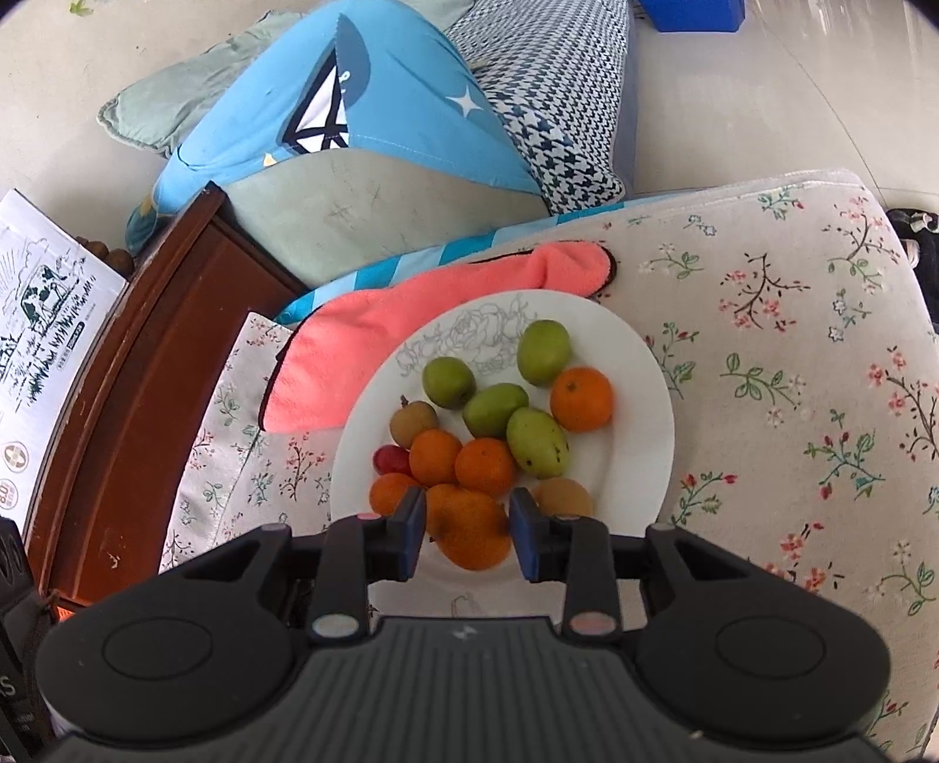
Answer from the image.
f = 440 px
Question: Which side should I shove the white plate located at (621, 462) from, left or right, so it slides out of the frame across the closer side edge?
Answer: Left

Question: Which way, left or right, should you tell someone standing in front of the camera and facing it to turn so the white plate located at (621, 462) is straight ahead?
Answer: Left

